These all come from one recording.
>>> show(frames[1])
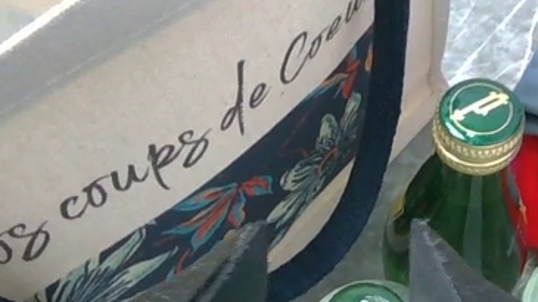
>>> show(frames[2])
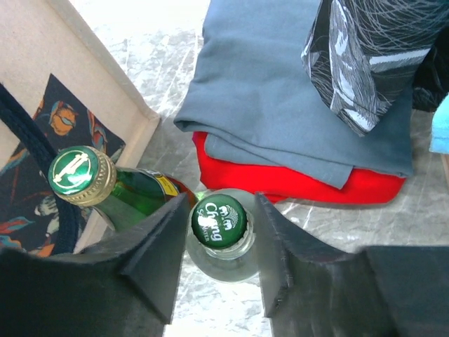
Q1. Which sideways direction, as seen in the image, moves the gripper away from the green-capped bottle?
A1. right

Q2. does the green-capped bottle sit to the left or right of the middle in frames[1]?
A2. right

